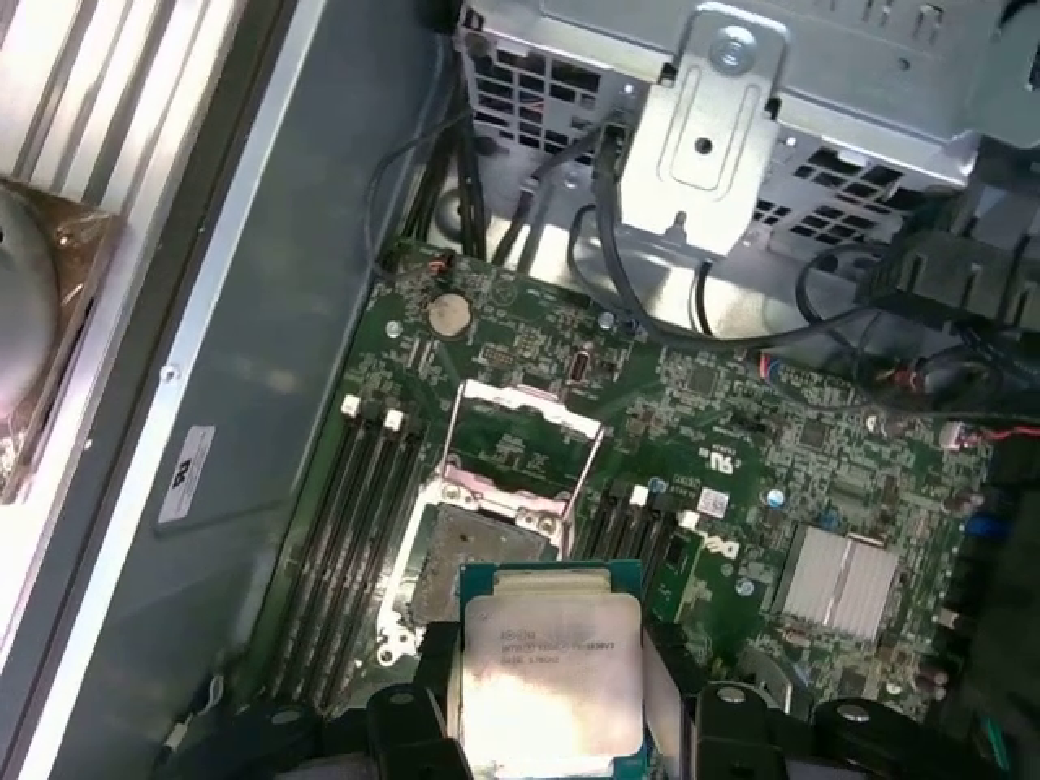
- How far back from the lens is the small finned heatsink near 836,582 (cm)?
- Estimated at 28.9 centimetres.
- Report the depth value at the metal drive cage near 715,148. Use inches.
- The metal drive cage near 715,148 sits about 8.9 inches away.
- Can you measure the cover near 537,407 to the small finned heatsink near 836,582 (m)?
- roughly 0.157 metres
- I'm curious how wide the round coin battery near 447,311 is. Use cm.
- Maybe 2.0 centimetres.
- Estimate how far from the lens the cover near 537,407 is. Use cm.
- 30.4 centimetres from the camera.
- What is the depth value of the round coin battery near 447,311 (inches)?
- About 11.8 inches from the camera.
